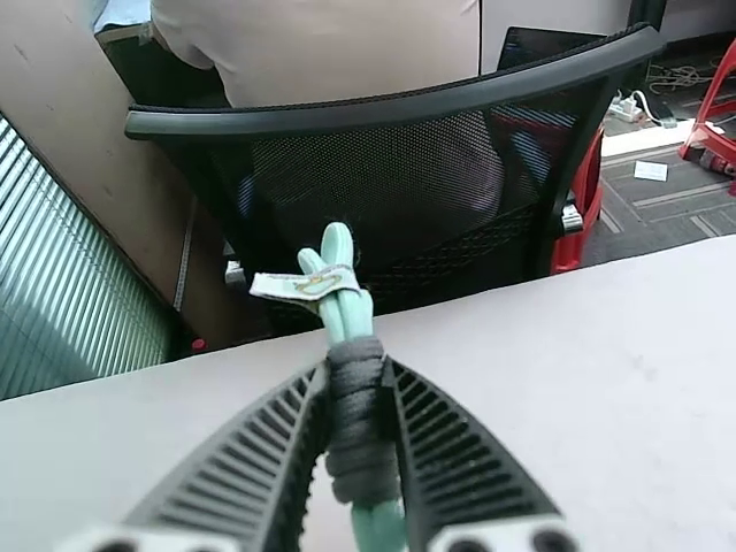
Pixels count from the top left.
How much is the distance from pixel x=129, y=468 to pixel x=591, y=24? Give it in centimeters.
around 235.4 centimeters
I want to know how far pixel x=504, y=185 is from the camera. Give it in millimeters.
around 643 millimeters
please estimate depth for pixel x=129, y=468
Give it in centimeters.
around 44.0 centimeters
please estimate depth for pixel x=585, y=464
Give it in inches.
around 15.4 inches
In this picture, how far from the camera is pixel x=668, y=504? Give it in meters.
around 0.365 meters
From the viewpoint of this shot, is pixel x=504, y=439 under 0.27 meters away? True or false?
false
